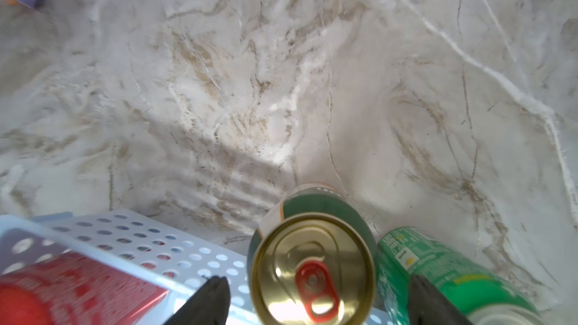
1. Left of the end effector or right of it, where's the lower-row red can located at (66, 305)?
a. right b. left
b
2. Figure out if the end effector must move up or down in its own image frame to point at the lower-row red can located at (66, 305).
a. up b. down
b
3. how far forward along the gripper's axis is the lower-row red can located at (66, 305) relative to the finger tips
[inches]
0.4 inches.
